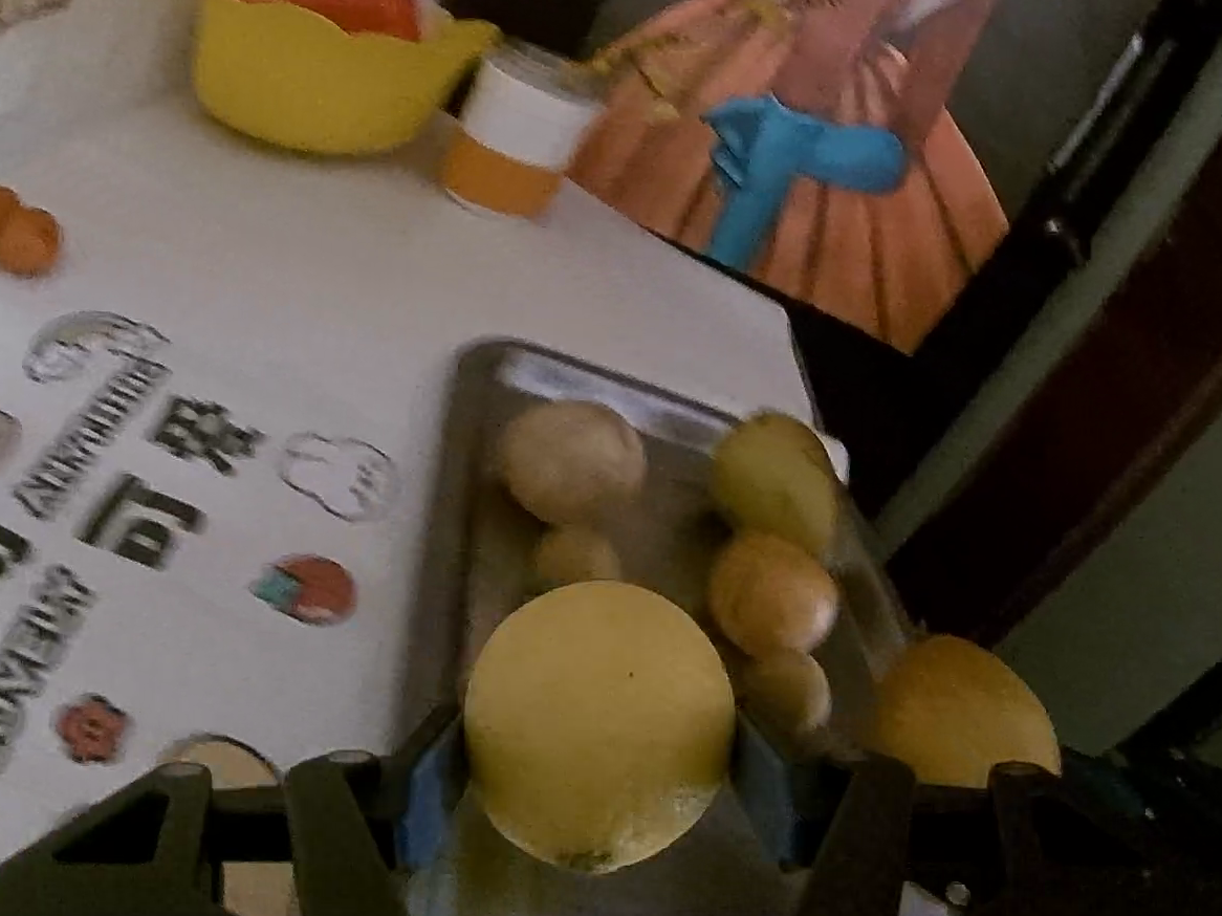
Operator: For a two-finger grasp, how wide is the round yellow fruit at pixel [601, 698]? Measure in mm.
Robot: Looks like 48 millimetres.
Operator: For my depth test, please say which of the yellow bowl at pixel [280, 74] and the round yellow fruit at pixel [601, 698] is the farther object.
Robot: Farther: the yellow bowl
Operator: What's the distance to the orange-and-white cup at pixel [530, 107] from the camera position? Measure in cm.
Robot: About 41.8 centimetres.
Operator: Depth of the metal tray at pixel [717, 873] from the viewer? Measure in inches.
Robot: Maybe 8.3 inches.
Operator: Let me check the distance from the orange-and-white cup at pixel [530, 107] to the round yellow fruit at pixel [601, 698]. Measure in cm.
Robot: The distance is about 40.8 centimetres.
